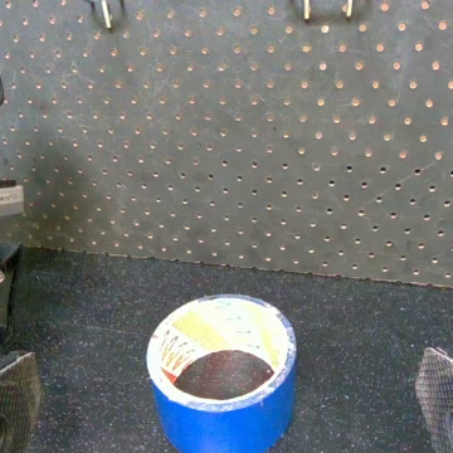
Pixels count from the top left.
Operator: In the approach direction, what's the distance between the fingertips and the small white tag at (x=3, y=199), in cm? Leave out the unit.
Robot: 22.9
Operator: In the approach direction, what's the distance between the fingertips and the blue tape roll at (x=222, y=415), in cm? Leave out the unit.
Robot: 6.7
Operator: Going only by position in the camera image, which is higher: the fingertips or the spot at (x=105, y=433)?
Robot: the fingertips
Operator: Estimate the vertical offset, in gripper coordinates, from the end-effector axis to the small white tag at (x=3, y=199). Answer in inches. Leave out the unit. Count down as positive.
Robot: 2.4
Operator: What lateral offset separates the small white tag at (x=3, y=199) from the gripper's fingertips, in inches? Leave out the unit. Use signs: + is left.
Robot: 7.4
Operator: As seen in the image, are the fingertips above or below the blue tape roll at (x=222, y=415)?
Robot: above
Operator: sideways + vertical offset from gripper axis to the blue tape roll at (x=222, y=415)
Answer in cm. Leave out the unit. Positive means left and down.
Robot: [0.5, 10.9]
